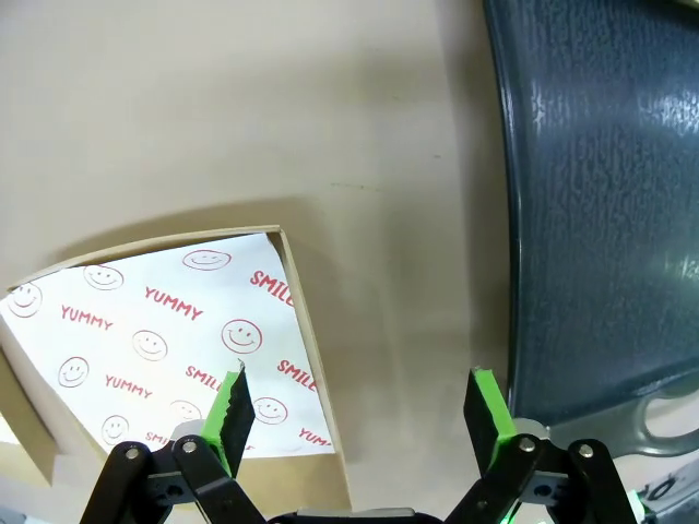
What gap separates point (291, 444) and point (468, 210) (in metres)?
0.141

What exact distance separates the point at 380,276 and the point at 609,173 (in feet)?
0.337

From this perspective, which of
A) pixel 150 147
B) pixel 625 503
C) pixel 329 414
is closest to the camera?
pixel 625 503

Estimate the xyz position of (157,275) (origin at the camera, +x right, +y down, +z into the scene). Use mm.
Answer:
(-74, 2, 137)

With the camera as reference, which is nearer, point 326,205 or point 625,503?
point 625,503

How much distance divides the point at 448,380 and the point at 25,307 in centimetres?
18.9

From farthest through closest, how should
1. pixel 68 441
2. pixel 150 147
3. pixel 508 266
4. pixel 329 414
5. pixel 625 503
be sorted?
pixel 68 441 → pixel 329 414 → pixel 508 266 → pixel 150 147 → pixel 625 503

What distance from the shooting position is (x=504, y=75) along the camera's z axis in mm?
117

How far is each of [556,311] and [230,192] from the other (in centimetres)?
14.1

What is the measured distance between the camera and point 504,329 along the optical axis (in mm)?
164

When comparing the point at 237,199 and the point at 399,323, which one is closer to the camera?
the point at 237,199

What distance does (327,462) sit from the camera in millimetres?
187

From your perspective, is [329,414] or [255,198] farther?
[329,414]

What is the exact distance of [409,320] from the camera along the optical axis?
0.161 metres

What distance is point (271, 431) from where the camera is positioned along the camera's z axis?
18.4 cm

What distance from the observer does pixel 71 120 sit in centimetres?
12.5

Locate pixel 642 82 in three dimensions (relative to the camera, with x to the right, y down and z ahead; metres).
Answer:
(0.116, -0.076, 0.117)

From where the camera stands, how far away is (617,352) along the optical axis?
0.166 m

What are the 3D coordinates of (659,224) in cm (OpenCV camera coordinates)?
(13.6, -2.1, 14.0)

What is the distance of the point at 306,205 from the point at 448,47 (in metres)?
0.077

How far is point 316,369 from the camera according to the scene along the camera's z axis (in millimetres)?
169

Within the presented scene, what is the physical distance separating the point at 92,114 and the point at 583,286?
216 mm

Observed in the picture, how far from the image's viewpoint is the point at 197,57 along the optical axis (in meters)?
0.119
